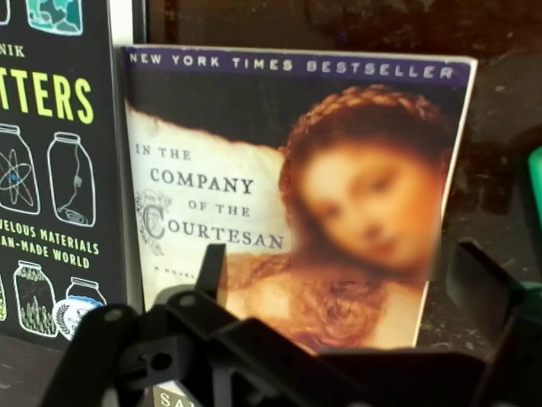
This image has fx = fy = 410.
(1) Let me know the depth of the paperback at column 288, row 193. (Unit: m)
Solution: Roughly 0.168 metres.
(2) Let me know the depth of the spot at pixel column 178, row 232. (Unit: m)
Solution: Roughly 0.190 metres.
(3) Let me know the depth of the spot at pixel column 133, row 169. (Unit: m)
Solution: Roughly 0.185 metres.
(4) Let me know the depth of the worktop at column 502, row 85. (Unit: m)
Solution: Roughly 0.154 metres.
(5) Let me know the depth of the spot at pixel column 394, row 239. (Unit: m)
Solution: Roughly 0.163 metres.
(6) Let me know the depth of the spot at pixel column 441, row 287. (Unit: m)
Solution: Roughly 0.186 metres.
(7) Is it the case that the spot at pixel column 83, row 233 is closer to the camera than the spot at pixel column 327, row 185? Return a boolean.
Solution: False
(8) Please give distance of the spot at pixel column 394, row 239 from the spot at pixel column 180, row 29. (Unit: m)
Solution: Roughly 0.125 metres.
